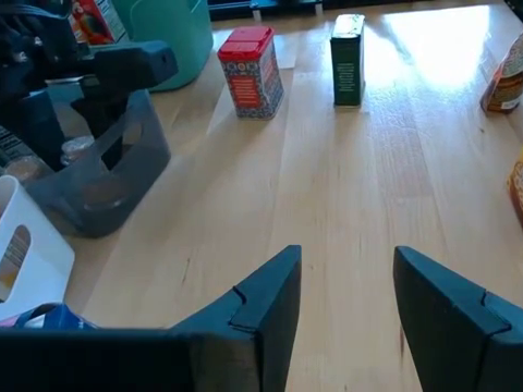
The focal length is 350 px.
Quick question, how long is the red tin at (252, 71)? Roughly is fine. Approximately 97 mm
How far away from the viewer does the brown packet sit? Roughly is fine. Approximately 338 mm
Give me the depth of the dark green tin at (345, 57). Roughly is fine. Approximately 363 mm
